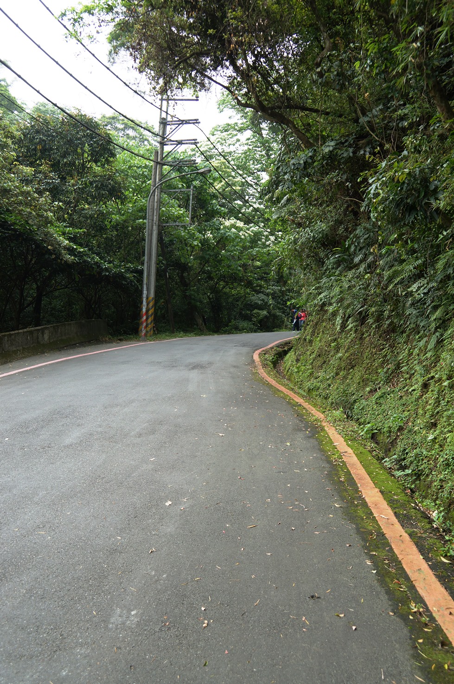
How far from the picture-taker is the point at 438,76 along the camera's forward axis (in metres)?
5.52

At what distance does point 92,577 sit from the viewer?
2859 mm

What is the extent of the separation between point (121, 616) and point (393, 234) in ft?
17.2

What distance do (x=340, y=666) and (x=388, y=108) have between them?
7652 millimetres

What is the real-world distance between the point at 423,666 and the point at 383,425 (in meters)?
3.70

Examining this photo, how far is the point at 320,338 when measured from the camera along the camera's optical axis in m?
10.3

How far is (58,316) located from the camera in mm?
21609

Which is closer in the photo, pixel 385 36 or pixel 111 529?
pixel 111 529

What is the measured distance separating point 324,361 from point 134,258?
16720mm

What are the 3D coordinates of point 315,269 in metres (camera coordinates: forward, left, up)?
(11.27, -2.07, 1.69)

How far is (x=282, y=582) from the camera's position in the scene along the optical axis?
113 inches

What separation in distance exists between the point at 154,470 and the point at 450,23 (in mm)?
4816

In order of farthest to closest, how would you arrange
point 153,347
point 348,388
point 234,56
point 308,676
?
point 153,347 > point 234,56 > point 348,388 > point 308,676

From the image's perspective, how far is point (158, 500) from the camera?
3.92 meters

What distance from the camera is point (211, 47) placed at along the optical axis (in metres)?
9.30

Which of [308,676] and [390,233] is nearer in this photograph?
[308,676]

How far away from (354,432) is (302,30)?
720 centimetres

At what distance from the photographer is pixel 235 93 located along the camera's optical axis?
9.86 meters

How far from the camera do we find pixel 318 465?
16.2 feet

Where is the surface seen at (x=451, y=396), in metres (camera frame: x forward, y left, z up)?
(4.76, -2.23, -0.54)

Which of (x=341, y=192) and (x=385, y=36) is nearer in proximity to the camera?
(x=385, y=36)

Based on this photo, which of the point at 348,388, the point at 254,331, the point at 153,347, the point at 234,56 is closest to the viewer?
the point at 348,388

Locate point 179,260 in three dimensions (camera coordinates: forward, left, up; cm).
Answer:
(2653, 264, 450)
